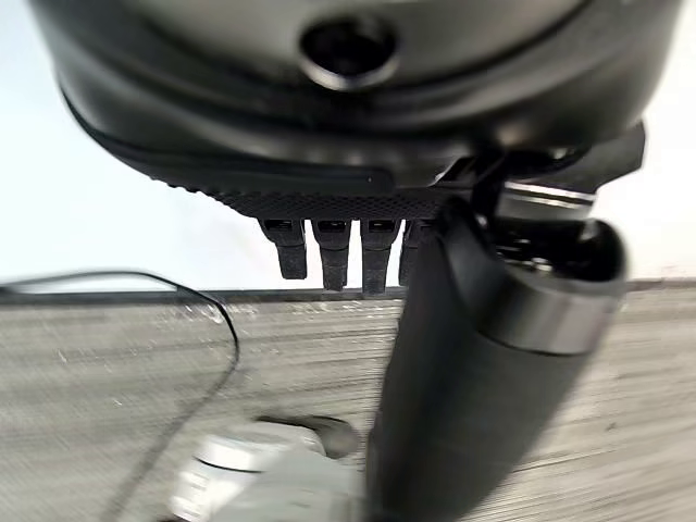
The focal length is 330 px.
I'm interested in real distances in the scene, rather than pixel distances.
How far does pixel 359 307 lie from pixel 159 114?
1.782 ft

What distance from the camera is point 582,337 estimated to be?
6.2 cm

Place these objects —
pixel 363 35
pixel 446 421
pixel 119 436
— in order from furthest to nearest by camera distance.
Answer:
pixel 119 436
pixel 446 421
pixel 363 35

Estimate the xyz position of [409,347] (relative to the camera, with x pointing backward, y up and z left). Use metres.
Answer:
(-0.076, -0.017, -0.011)

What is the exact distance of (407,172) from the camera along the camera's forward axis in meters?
0.064

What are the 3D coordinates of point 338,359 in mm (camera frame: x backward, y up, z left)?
(-570, -149, 42)

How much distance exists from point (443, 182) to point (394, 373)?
4.7 centimetres

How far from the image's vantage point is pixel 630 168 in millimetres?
63

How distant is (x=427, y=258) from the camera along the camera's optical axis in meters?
0.069

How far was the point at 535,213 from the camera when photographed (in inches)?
2.52

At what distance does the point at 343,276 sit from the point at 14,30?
0.254 m

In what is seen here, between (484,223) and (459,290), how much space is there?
0.015 meters

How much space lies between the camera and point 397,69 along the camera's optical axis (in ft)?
0.165

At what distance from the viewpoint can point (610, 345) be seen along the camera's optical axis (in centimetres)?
67.2

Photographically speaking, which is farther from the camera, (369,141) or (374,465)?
(374,465)

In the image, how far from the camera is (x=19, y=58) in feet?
0.673

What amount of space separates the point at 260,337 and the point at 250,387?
3.20 inches

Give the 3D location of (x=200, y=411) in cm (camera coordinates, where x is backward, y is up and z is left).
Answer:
(-52.8, -22.1, 25.9)

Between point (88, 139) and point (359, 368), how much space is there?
468 millimetres

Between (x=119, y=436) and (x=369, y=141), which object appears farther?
(x=119, y=436)

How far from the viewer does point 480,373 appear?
6.3 centimetres

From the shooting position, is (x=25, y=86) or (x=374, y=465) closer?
(x=374, y=465)

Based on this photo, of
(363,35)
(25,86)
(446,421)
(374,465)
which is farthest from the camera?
(25,86)
